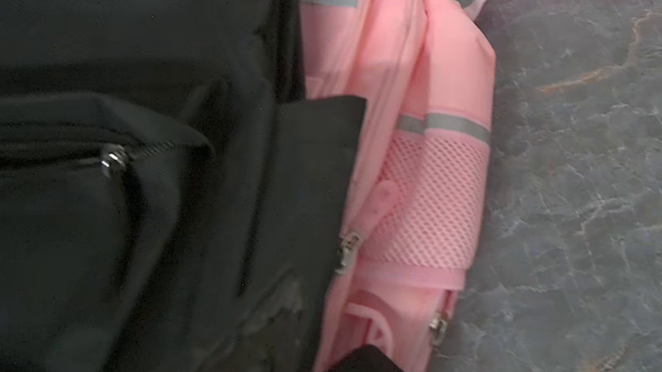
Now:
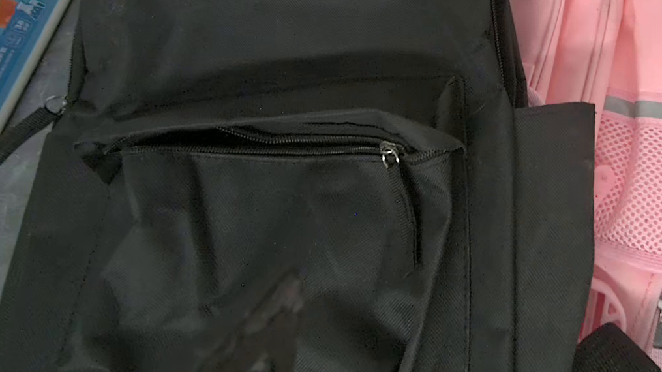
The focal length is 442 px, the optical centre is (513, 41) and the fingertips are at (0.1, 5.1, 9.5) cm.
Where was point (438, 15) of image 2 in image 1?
[211, 17]
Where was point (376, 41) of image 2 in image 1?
[131, 42]
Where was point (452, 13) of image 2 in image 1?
[227, 13]
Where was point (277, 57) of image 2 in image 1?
out of view
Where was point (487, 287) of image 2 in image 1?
[207, 300]
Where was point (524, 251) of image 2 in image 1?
[260, 251]
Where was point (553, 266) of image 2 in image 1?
[291, 263]
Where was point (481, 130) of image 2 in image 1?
[237, 130]
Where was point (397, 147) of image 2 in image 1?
[124, 150]
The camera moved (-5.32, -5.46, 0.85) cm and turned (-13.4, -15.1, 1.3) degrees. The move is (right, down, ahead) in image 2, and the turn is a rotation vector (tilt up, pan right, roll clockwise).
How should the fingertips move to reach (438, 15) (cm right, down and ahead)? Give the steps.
In image 1: (211, 17)
Lens distortion: small
Without the rotation = (211, 17) rotated by (13.4, 15.1, -1.3) degrees = (350, -75)
Shift in y = -75 - 15 = -90 px
Pixels from centre = -75 - 41 = -116 px
Depth = (focal length × move down - pixels from centre × move ahead) / shift = (442 × (-5.46) - (-116) × 0.85) / (-90) = (-2413.32 - (-98.6)) / (-90) = -2314.72 / (-90) = 25.7 cm
Right of the camera = (x - centre x) × depth / focal length = (438 - 513) × 25.7 / 442 = -4.4 cm
Down from the camera = (y - centre y) × depth / focal length = (15 - 41) × 25.7 / 442 = -1.5 cm
Offset = (right, down, depth) - fingertips = (-4.4, -1.5, 25.7) - (0.1, 5.1, 9.5) = (-4.5, -6.6, 16.2) cm
Between the fingers? no
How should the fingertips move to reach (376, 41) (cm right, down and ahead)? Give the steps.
In image 1: (131, 42)
Lens distortion: small
Without the rotation = (131, 42) rotated by (13.4, 15.1, -1.3) degrees = (293, -49)
Shift in y = -49 - 41 = -90 px
Pixels from centre = -49 - 41 = -90 px
Depth = (focal length × move down - pixels from centre × move ahead) / shift = (442 × (-5.46) - (-90) × 0.85) / (-90) = (-2413.32 - (-76.5)) / (-90) = -2336.82 / (-90) = 26.0 cm
Right of the camera = (x - centre x) × depth / focal length = (376 - 513) × 26.0 / 442 = -8.1 cm
Down from the camera = (y - centre y) × depth / focal length = (41 - 41) × 26.0 / 442 = 0.0 cm
Offset = (right, down, depth) - fingertips = (-8.1, 0.0, 26.0) - (0.1, 5.1, 9.5) = (-8.2, -5.1, 16.5) cm
Between the fingers? no
